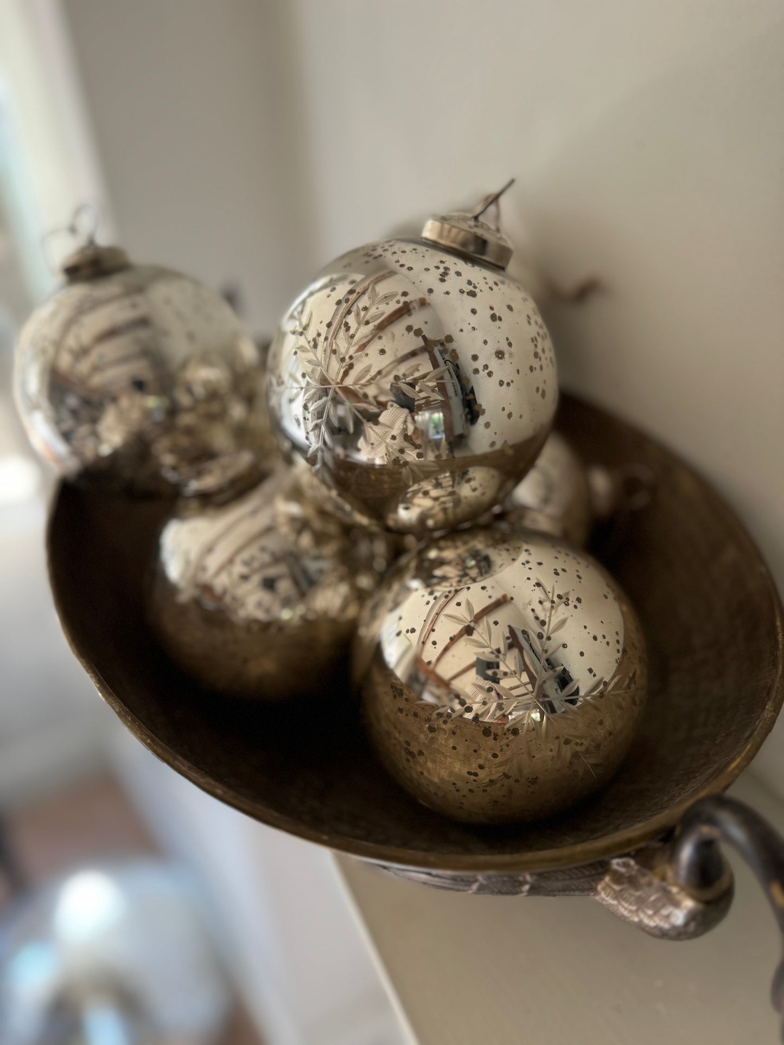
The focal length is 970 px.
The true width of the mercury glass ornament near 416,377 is 86 mm.
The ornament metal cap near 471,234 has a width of 28 mm.
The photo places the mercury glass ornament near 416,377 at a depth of 279 mm.
